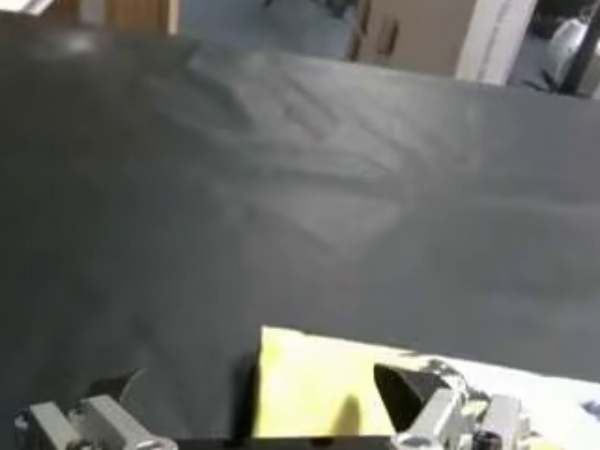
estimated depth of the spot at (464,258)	0.347 m
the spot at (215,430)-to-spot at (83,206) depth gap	0.092 m
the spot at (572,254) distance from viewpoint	0.368 m
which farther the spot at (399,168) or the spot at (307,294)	the spot at (399,168)
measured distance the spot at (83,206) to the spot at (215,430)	0.152 m
